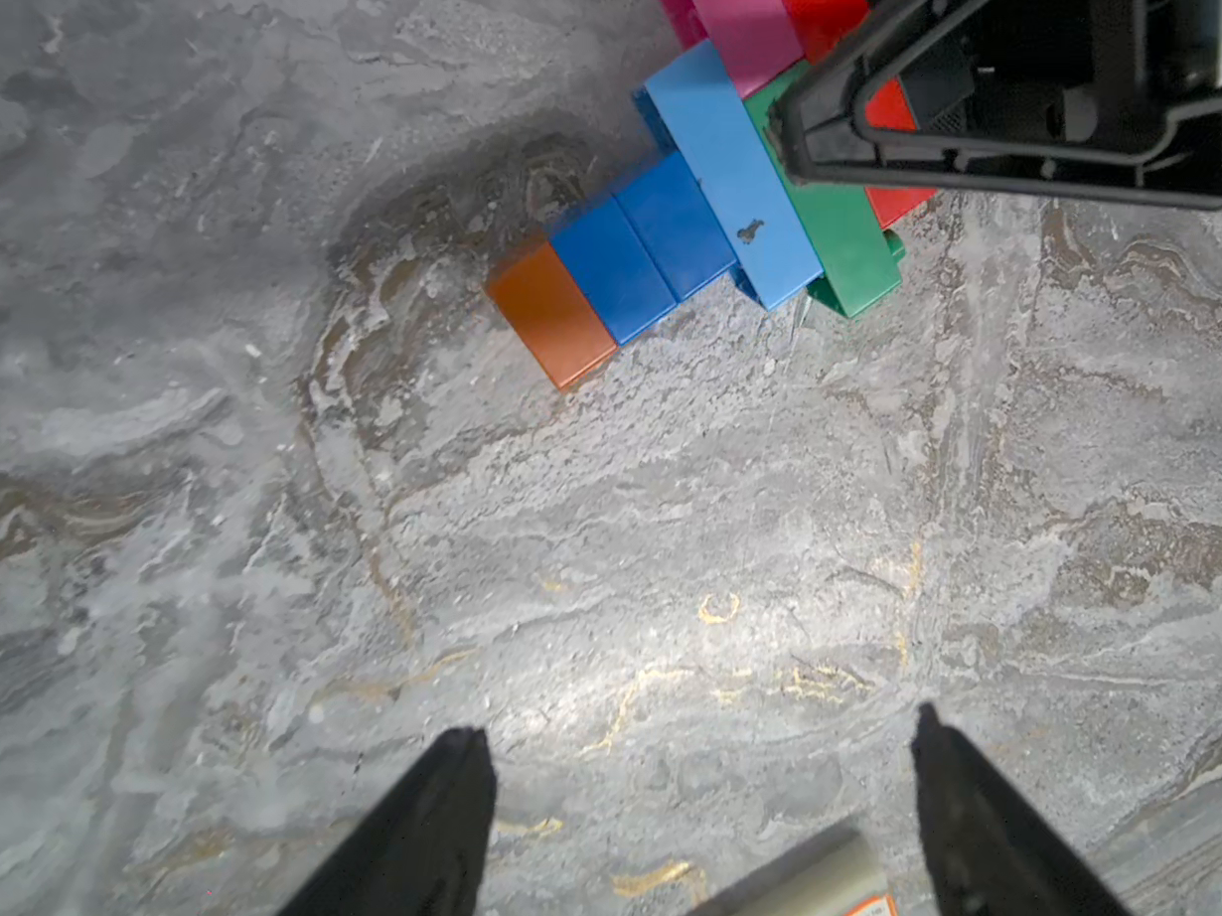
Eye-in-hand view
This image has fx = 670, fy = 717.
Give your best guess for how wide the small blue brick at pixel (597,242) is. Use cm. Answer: About 1.9 centimetres.
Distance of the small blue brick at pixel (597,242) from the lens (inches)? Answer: About 6.7 inches.
